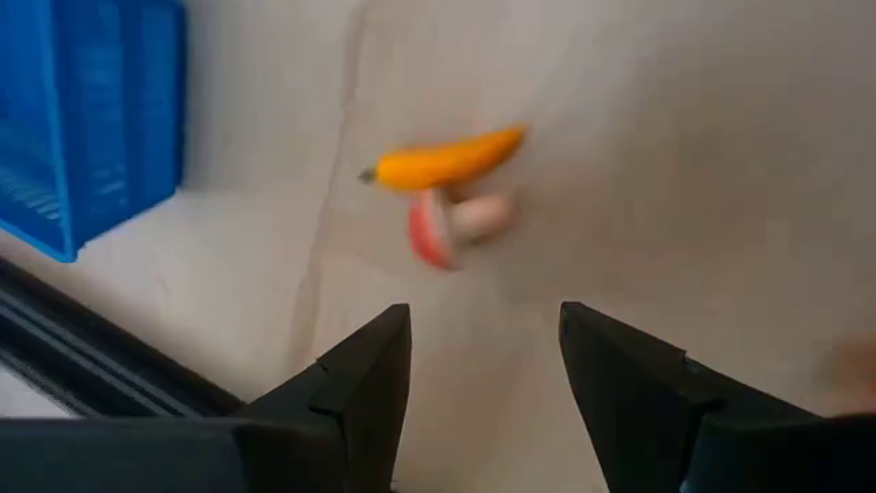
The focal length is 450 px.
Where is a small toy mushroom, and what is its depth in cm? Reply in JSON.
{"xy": [448, 226], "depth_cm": 14.4}
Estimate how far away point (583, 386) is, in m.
0.091
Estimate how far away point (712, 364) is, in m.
0.145
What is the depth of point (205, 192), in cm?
20.5
